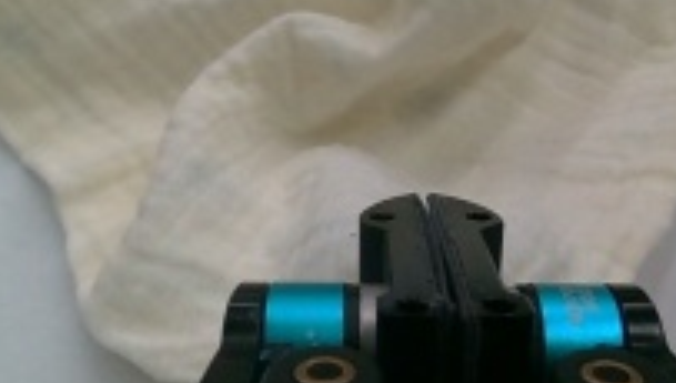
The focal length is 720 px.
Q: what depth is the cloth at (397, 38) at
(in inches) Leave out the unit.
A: 7.1
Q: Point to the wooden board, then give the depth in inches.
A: Wooden board not visible
